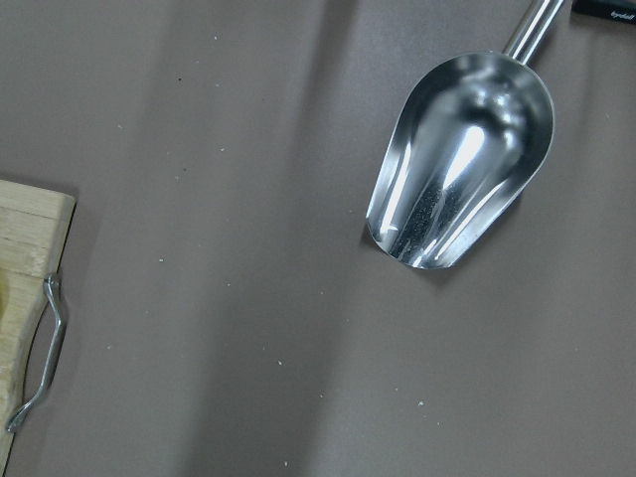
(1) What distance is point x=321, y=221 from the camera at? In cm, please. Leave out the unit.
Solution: 34.3
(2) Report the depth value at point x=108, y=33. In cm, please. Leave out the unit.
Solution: 37.4
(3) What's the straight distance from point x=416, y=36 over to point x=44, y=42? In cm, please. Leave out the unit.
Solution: 30.3
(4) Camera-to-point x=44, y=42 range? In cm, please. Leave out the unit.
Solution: 37.8
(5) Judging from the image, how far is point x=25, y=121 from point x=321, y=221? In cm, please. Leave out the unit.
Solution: 25.5
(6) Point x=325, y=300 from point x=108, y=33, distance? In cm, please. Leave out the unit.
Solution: 27.9
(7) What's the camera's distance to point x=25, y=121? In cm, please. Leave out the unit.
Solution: 37.1
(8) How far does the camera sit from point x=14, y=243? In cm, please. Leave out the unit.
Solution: 34.2
